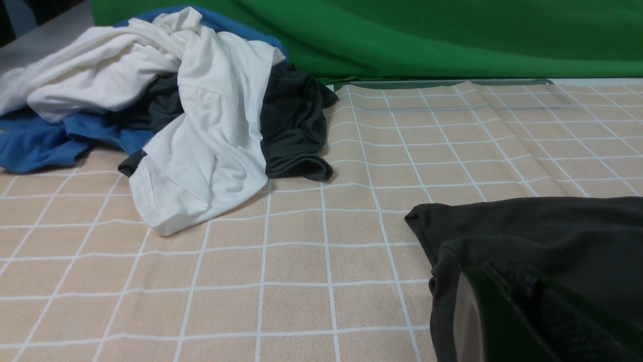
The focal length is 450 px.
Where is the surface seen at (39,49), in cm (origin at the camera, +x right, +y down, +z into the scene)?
(-45.1, -21.8, 72.4)

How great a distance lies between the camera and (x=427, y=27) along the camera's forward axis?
0.604 meters

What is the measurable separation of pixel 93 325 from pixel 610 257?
0.321 metres

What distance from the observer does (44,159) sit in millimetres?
439

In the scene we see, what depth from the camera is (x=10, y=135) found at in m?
0.441

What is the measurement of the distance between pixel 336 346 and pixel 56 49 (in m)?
0.700

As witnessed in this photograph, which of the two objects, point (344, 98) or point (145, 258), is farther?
point (344, 98)

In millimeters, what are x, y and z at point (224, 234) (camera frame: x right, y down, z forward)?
(-78, 37, 357)

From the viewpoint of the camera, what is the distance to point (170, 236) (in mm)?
356

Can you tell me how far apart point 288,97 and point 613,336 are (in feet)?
1.450

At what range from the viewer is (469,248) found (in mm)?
283

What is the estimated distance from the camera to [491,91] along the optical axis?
23.13 inches

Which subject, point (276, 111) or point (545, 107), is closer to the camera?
point (276, 111)

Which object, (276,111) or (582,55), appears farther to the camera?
(582,55)

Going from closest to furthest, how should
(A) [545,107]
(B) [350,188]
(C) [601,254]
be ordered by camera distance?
(C) [601,254]
(B) [350,188]
(A) [545,107]

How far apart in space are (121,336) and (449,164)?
0.317 meters

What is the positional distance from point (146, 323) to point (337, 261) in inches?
5.26

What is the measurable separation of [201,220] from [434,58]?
401 millimetres

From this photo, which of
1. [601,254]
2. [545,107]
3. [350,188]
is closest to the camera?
[601,254]

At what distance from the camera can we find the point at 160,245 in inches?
13.64

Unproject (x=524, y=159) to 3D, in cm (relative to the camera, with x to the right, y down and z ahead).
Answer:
(19.7, -2.6, 44.6)

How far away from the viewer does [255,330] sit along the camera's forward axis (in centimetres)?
28.4

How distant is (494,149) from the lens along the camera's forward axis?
0.467 m
